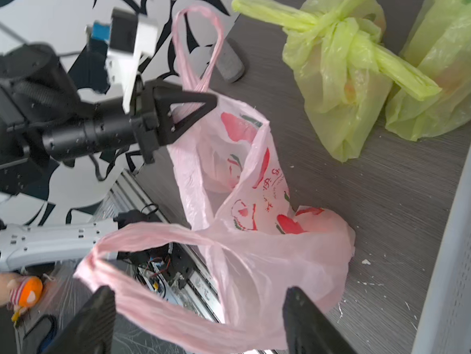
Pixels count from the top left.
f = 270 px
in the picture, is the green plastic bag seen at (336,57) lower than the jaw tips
no

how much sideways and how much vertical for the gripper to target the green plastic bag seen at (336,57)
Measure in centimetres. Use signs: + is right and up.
17.7, 2.4

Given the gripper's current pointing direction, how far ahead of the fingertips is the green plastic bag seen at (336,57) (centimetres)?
32.1

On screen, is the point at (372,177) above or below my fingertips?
above

